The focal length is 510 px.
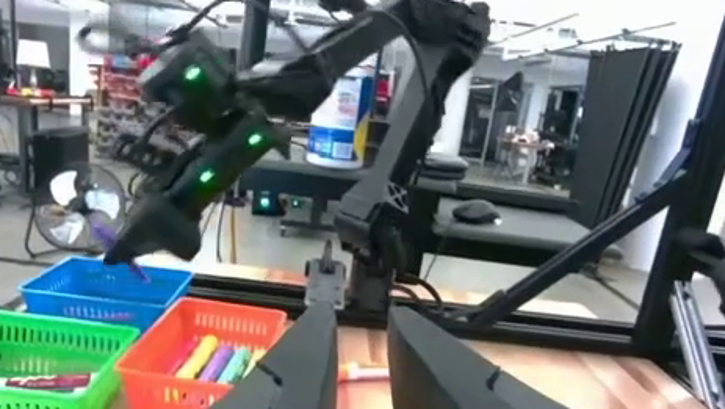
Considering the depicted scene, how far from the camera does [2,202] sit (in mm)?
3497

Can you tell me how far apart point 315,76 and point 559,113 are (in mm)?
4219

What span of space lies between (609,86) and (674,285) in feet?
11.693

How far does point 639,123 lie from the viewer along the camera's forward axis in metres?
3.725

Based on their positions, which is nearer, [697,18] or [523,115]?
[697,18]

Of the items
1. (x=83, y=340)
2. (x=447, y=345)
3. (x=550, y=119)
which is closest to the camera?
(x=447, y=345)

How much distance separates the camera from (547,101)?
435.9 centimetres

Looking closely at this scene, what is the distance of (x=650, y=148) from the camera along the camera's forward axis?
3.840 meters

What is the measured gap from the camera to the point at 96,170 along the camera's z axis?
9.882 ft

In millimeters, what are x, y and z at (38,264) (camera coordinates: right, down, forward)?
(-1772, 321, 2602)

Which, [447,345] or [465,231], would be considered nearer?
[447,345]

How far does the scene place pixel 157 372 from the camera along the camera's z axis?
0.424 metres

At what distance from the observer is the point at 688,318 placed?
2.014ft

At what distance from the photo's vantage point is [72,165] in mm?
3365

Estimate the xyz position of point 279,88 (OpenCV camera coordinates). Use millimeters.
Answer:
(-79, -108, 478)

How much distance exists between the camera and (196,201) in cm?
45.7

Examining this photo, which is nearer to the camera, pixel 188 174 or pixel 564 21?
pixel 188 174

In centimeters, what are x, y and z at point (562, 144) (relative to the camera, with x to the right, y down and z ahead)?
(163.0, -48.1, 434.5)

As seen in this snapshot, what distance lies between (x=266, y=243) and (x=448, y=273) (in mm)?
2531

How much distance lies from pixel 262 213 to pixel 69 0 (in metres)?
2.501

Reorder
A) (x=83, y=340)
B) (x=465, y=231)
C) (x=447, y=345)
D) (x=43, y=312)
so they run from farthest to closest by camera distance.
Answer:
(x=465, y=231)
(x=43, y=312)
(x=83, y=340)
(x=447, y=345)

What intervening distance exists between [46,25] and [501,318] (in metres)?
4.757

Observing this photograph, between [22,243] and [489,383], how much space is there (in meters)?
3.446
